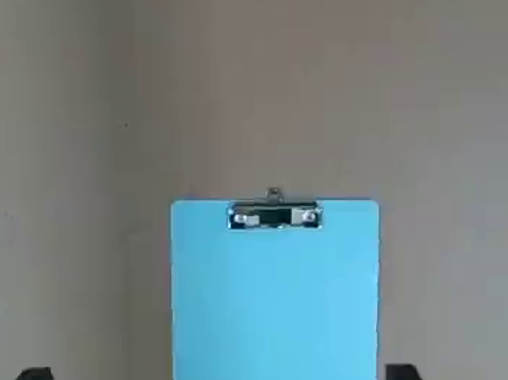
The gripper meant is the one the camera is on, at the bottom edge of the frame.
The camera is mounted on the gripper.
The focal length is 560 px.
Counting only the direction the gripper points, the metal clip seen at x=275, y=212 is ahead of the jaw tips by 439 millimetres.
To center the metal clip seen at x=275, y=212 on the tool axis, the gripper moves 27 millimetres right and 39 millimetres down.
